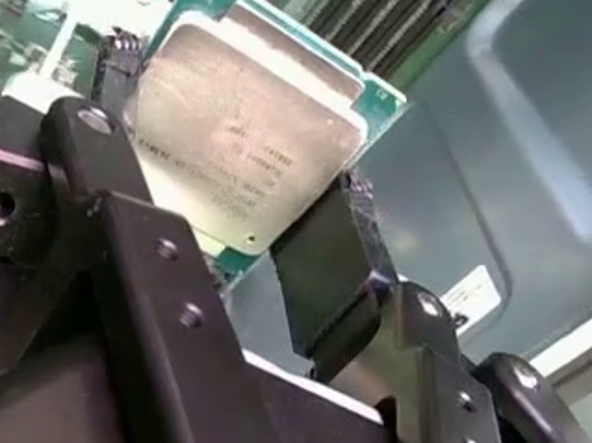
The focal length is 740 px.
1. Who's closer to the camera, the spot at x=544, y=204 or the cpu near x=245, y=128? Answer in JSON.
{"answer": "cpu near x=245, y=128"}
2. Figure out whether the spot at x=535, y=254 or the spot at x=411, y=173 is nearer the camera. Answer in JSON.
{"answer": "spot at x=535, y=254"}
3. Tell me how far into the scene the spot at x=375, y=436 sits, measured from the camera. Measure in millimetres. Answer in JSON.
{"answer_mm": 97}
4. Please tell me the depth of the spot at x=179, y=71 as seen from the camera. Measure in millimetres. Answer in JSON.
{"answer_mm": 138}
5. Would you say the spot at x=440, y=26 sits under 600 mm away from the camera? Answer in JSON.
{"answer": true}
